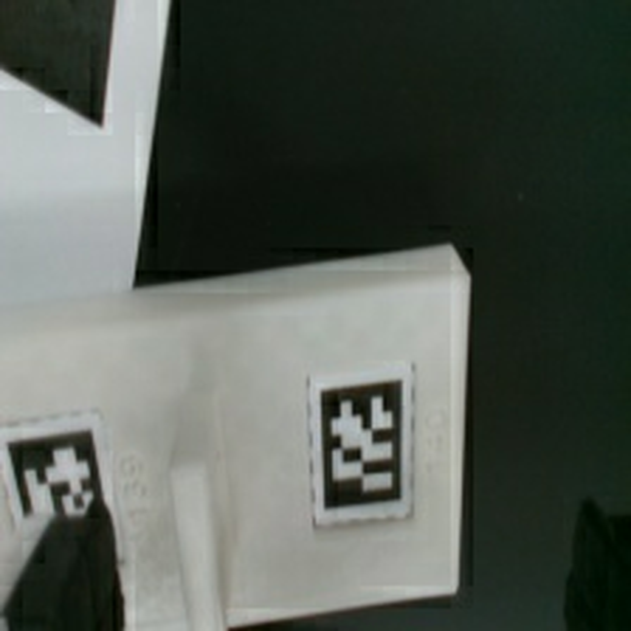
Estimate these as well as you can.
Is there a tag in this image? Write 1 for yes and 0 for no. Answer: 1
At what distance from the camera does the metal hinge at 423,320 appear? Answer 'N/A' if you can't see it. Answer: N/A
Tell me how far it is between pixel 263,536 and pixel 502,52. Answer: Around 89 mm.
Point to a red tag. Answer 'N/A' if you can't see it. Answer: N/A
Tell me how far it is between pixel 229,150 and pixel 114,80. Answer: Roughly 27 mm.
